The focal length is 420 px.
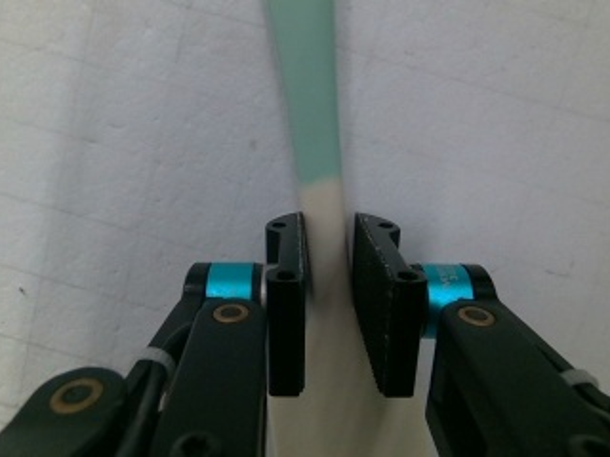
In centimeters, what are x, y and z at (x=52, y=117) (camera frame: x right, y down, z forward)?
(-6.7, -2.9, 10.6)

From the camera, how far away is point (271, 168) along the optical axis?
10.7 centimetres

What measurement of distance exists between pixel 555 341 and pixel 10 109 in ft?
0.518

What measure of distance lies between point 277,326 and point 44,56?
0.308ft

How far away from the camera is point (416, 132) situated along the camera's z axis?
106mm

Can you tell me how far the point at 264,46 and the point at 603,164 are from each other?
9.1 cm

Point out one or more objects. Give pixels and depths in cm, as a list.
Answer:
- green handle (311, 86): 10.4 cm

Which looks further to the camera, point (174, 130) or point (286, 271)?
point (174, 130)

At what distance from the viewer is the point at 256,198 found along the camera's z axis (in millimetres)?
108

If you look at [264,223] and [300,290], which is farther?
[264,223]

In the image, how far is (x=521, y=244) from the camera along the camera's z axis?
0.109 m

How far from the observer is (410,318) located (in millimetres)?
72

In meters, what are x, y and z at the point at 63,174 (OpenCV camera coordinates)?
(-0.065, -0.015, 0.108)

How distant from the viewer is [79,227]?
10.9 centimetres

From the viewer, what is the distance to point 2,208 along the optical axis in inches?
4.29

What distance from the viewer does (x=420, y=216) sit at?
0.109m
